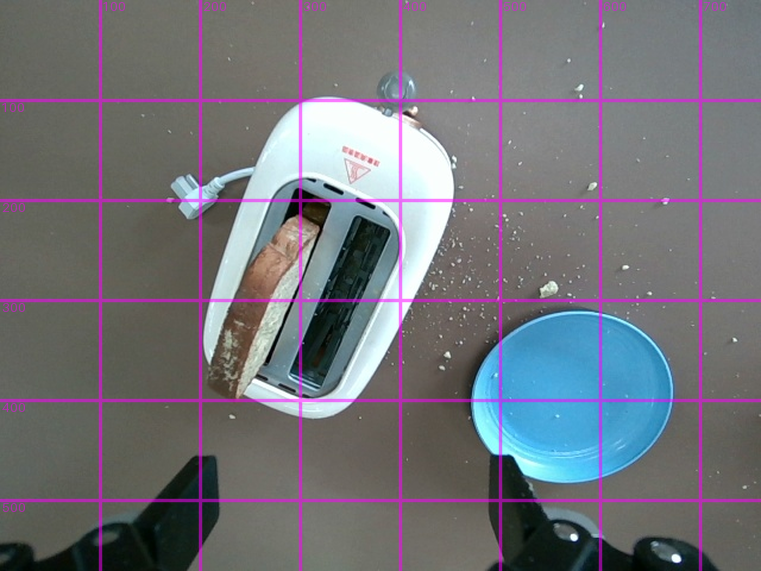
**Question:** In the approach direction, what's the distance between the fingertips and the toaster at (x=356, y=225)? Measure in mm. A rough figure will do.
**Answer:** Something like 141 mm.

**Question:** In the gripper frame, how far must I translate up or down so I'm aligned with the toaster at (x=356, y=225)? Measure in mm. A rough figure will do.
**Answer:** Offset is 92 mm up.

